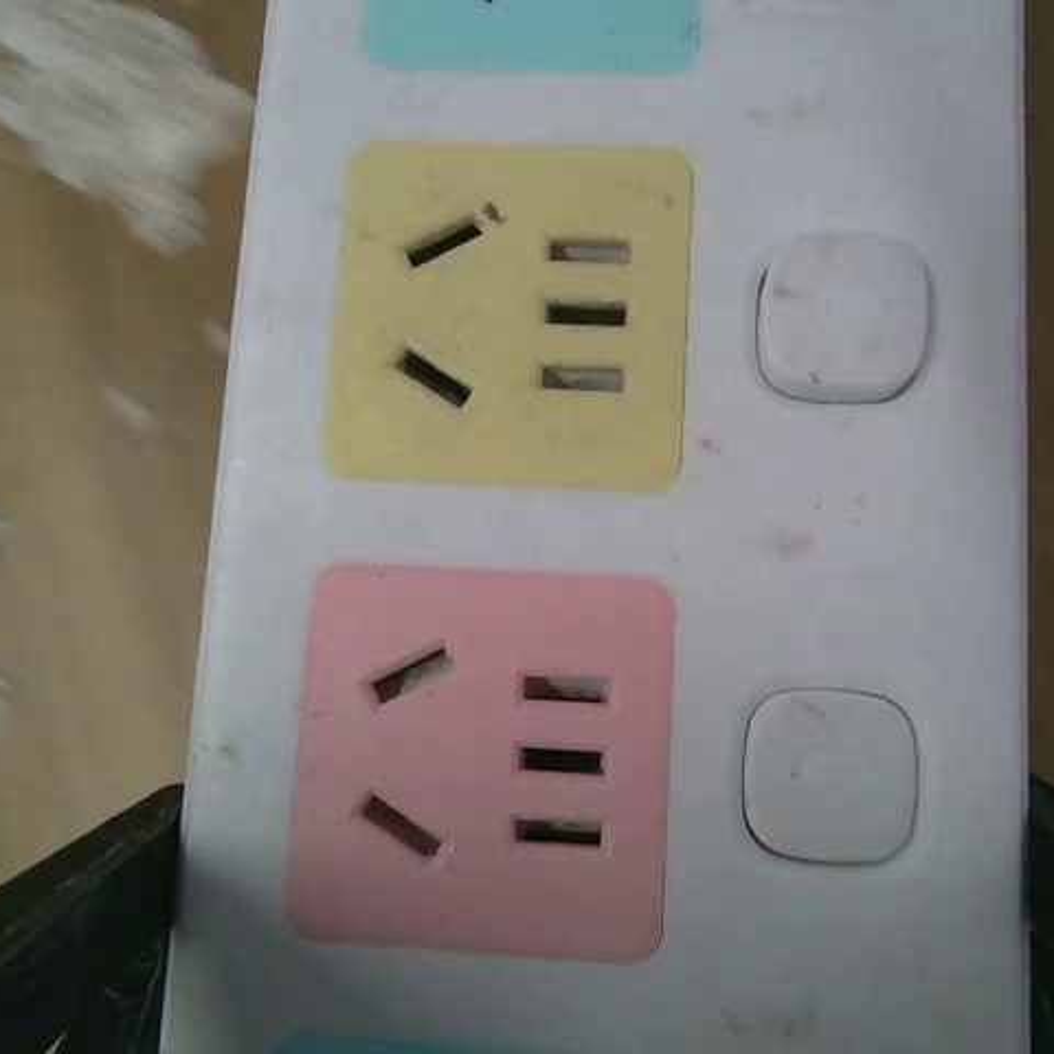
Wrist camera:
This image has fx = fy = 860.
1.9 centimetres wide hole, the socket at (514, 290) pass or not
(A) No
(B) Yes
(A) No
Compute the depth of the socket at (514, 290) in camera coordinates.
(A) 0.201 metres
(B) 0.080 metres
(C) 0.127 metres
(B) 0.080 metres
